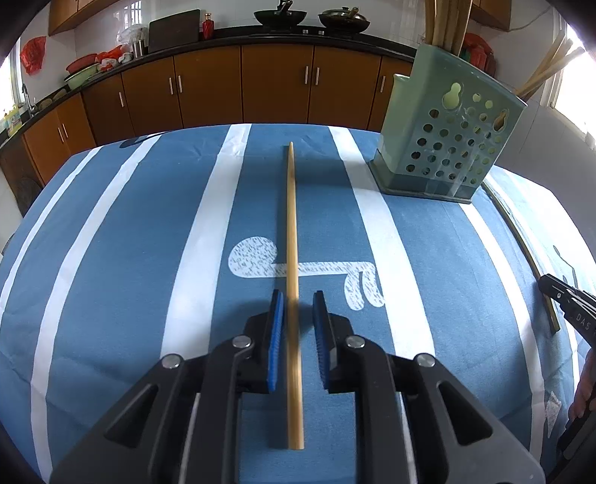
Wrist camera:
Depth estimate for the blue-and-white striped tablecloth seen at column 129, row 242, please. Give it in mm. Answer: In this image, the depth of the blue-and-white striped tablecloth seen at column 129, row 242 is roughly 142 mm.
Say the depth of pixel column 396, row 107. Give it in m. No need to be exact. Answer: Pixel column 396, row 107 has a depth from the camera of 0.16 m.
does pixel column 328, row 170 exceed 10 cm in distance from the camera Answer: yes
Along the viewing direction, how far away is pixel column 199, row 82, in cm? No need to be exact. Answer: The distance between the lens and pixel column 199, row 82 is 93 cm.
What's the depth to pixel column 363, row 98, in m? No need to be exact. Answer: The distance between the lens and pixel column 363, row 98 is 1.08 m.
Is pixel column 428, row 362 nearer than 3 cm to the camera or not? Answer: no
